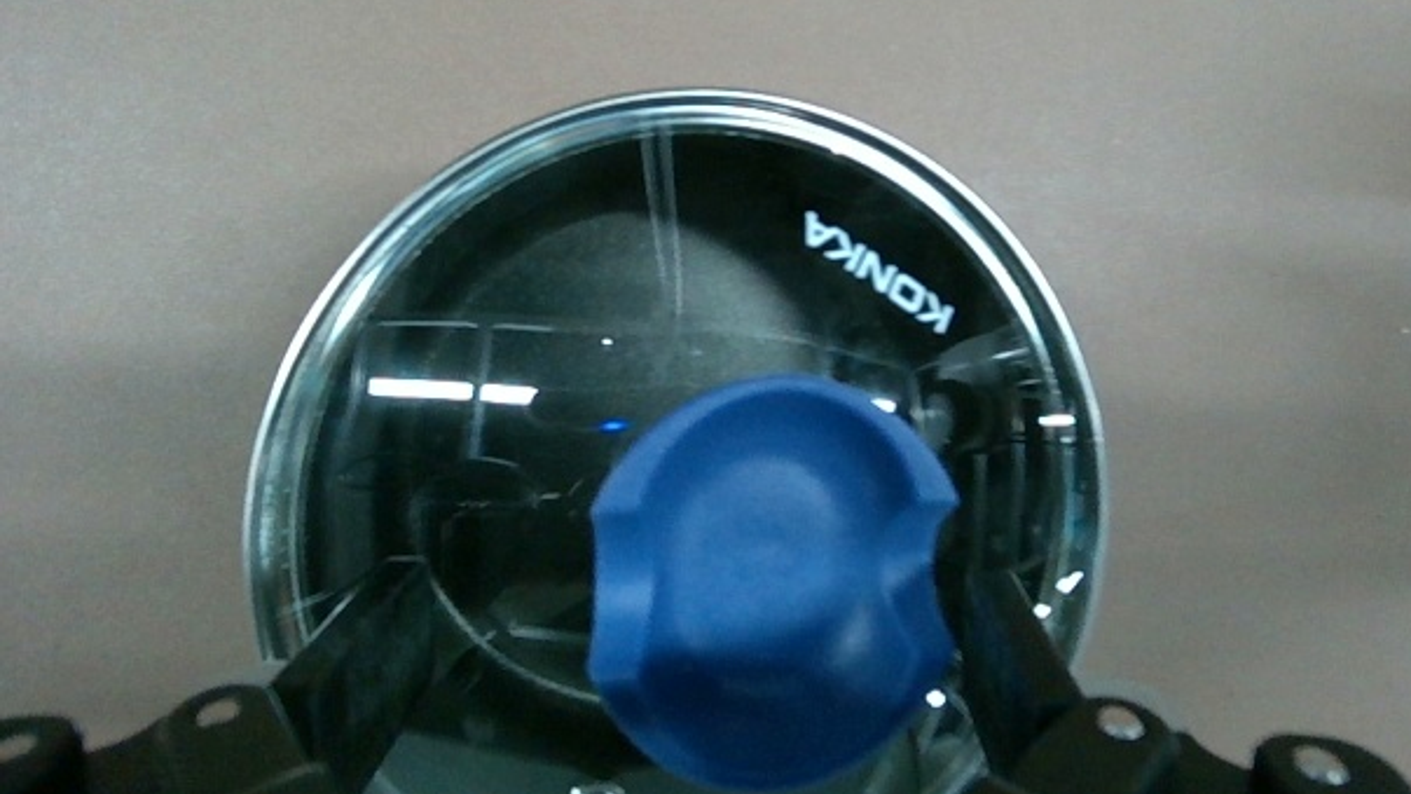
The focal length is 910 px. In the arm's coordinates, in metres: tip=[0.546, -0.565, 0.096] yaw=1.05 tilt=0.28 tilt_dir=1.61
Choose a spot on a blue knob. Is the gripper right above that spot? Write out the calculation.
Blue knob: at (773, 635)
Going straight down, the gripper lands at: (699, 620)
Offset right in the image ≈ 0.006 m
Offset up in the image ≈ 0.007 m
Image right, in the arm's axes = (cos(yaw), sin(yaw)) = (cos(1.05), sin(1.05)) = (0.498, 0.867)
Image up, in the arm's axes = (-sin(yaw), cos(yaw)) = (-0.867, 0.498)
Move = offset right * image right + offset up * image up = 0.006 * (0.498, 0.867) + 0.007 * (-0.867, 0.498) = (-0.003, 0.009) m
Target = tip + move = (0.546, -0.565) + (-0.003, 0.009) = (0.543, -0.556) m
Distance to move = sqrt((-0.003)^2 + 0.009^2) = 0.009 m
Lined up (within 0.02 m)? 0.009 < 0.02, so yes
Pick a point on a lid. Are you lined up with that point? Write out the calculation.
Lid: at (637, 254)
Going straight down, the gripper lands at: (699, 620)
Offset right in the image ≈ -0.006 m
Offset up in the image ≈ 0.069 m
Image right, in the arm's axes = (cos(yaw), sin(yaw)) = (cos(1.05), sin(1.05)) = (0.498, 0.867)
Image up, in the arm's axes = (-sin(yaw), cos(yaw)) = (-0.867, 0.498)
Move = offset right * image right + offset up * image up = -0.006 * (0.498, 0.867) + 0.069 * (-0.867, 0.498) = (-0.063, 0.029) m
Target = tip + move = (0.546, -0.565) + (-0.063, 0.029) = (0.483, -0.536) m
Distance to move = sqrt((-0.063)^2 + 0.029^2) = 0.069 m
Lined up (within 0.02 m)? 0.069 >= 0.02, so no
